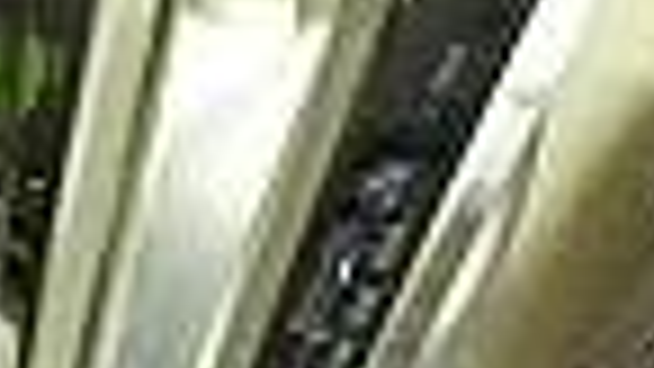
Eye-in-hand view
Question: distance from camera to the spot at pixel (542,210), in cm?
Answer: 88.3 centimetres

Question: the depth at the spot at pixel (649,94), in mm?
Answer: 784 millimetres

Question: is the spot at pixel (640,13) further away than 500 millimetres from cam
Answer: yes

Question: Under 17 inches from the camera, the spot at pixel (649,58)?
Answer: no

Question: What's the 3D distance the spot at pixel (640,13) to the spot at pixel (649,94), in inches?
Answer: 3.2 inches

